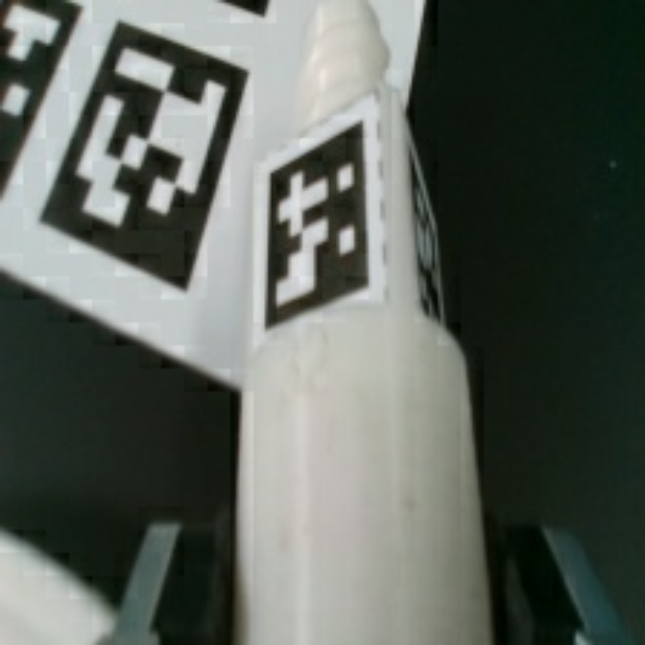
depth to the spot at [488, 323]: 12cm
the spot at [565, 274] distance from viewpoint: 13cm
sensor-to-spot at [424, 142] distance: 14cm
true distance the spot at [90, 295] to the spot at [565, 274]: 13cm
